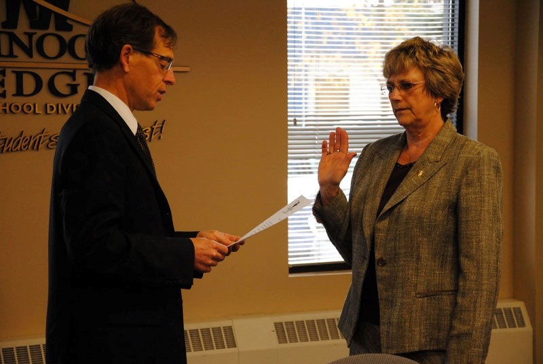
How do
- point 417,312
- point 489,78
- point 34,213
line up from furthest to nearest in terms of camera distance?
point 489,78, point 34,213, point 417,312

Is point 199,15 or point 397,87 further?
point 199,15

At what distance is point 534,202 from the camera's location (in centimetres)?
394

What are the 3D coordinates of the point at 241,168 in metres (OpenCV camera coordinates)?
(-0.18, -0.08, 3.72)

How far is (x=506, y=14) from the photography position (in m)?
4.01

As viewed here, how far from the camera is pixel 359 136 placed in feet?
13.4

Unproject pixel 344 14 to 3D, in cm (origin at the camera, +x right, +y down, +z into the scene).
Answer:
(46, -106, 397)

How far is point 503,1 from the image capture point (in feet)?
13.1

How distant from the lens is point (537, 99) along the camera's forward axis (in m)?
3.88

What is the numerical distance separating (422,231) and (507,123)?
240cm

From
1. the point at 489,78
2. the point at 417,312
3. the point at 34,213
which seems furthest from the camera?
the point at 489,78

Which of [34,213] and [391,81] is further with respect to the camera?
[34,213]

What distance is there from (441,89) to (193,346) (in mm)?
2165

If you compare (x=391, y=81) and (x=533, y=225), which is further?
(x=533, y=225)

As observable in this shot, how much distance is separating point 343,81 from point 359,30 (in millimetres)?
339

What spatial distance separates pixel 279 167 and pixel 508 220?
5.19 ft

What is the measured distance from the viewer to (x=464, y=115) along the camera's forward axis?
4.17 m

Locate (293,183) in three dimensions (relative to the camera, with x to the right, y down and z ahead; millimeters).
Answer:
(138, 11, 3941)

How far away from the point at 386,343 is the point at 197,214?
1877 millimetres

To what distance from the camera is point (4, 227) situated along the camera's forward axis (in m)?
3.38

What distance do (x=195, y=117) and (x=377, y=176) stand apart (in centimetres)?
169

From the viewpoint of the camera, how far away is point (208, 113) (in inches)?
143

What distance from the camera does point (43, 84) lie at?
3377mm
